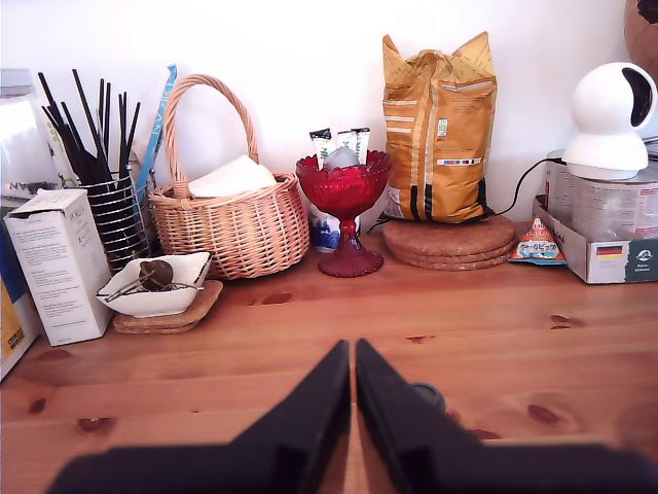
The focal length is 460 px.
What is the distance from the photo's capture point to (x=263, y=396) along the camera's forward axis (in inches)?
16.29

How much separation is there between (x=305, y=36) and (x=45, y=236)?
436mm

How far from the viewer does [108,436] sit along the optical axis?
38.5 cm

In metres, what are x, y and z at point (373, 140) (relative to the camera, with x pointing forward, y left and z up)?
(0.727, -0.064, 0.164)

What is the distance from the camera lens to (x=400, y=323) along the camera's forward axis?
0.51 meters

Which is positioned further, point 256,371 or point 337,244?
point 337,244

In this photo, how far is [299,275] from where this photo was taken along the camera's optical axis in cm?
65.2

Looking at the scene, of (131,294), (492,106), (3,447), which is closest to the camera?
(3,447)

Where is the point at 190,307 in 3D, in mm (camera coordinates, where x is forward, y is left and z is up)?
(545, 166, -72)

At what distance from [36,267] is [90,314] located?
7.5 cm

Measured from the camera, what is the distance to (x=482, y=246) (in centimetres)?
61.5

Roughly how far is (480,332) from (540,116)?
398mm

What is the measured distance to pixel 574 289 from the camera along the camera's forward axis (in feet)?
1.77

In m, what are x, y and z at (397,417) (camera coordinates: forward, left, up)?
(0.088, -0.012, -0.032)

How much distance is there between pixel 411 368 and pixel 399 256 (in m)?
0.26

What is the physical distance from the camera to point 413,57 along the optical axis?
0.65 metres

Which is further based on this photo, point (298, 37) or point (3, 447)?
point (298, 37)

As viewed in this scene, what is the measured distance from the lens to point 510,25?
2.158ft

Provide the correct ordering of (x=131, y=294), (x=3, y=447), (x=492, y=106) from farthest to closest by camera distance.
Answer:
(x=492, y=106)
(x=131, y=294)
(x=3, y=447)

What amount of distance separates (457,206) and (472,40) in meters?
0.22

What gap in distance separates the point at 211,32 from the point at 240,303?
39.8 centimetres

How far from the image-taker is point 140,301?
0.52 m
